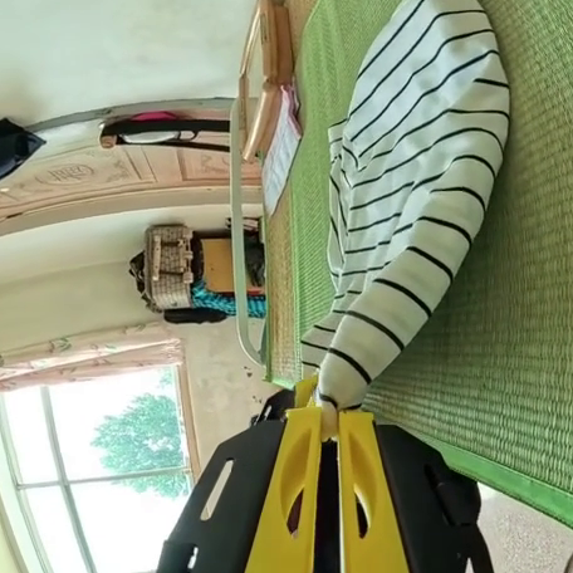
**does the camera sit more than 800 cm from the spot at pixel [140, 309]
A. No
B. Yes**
A

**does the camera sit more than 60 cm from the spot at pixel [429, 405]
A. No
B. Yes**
A

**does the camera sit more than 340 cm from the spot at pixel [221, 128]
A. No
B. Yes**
A

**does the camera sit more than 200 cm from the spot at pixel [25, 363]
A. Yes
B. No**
A

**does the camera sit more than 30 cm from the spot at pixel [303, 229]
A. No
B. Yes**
B

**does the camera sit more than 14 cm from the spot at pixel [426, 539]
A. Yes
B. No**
B

